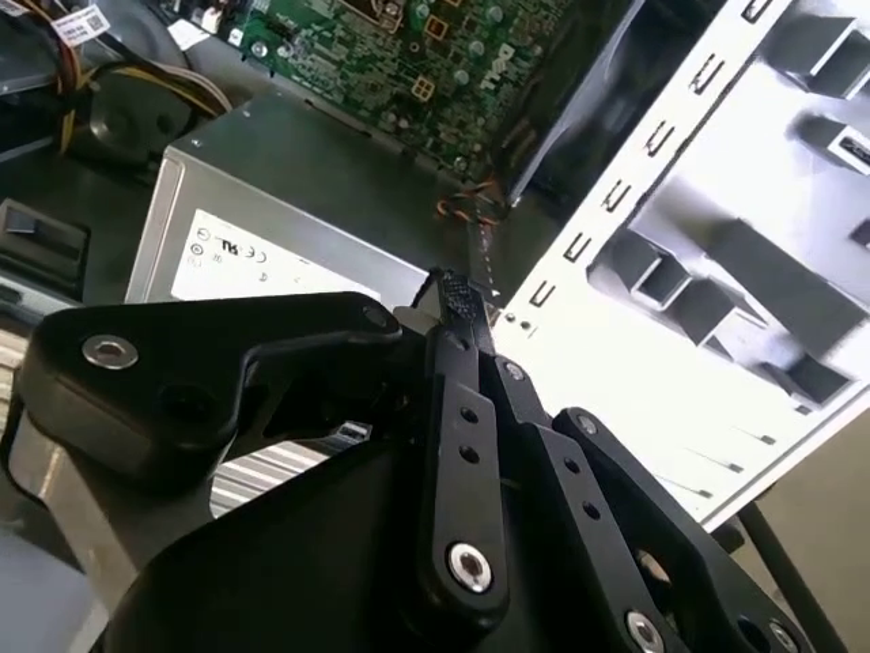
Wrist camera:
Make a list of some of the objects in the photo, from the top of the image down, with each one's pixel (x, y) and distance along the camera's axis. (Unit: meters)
1. green circuit board: [439, 78], 0.311 m
2. silver power supply unit: [275, 195], 0.205 m
3. black plastic part: [42, 249], 0.216 m
4. black plastic part: [163, 423], 0.065 m
5. black plastic part: [718, 608], 0.077 m

